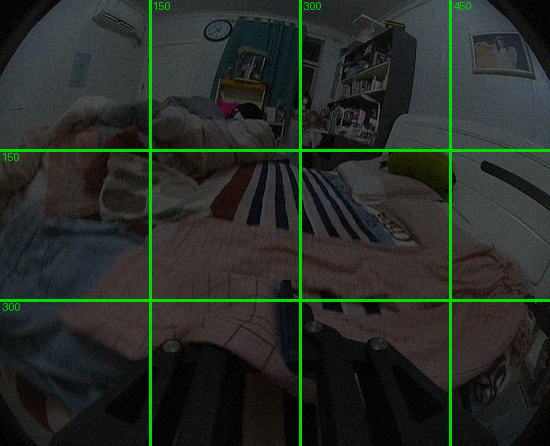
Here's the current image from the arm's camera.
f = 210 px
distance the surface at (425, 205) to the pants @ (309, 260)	66.0 centimetres.
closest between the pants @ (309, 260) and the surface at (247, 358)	The surface at (247, 358).
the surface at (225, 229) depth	42.4 centimetres.
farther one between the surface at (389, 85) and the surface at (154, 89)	The surface at (154, 89).
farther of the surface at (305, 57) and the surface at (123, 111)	The surface at (305, 57).
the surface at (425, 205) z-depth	69.6 centimetres.
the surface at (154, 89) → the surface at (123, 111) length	291.2 centimetres.
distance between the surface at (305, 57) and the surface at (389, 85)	189.3 centimetres.
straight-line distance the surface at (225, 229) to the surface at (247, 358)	37.0 centimetres.
